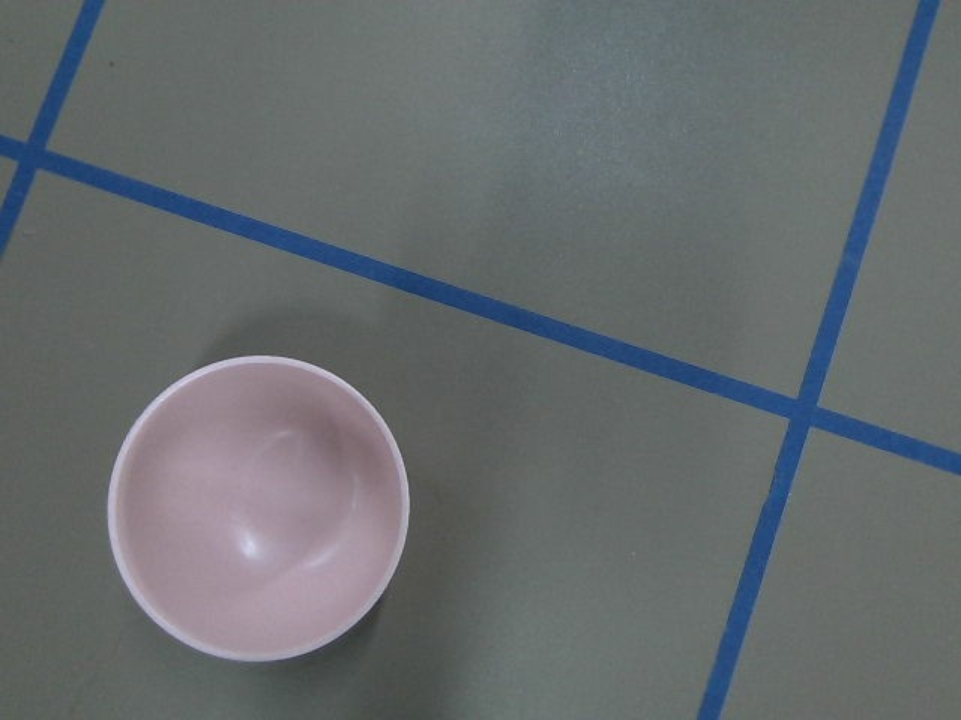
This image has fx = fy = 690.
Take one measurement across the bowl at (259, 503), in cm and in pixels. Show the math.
Real size ≈ 12.0 cm
Edges: (258, 356), (258, 660)
Apparent size = 660 - 356 = 304 px
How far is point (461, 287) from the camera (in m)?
0.343
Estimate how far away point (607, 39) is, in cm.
35.0
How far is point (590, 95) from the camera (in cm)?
34.8
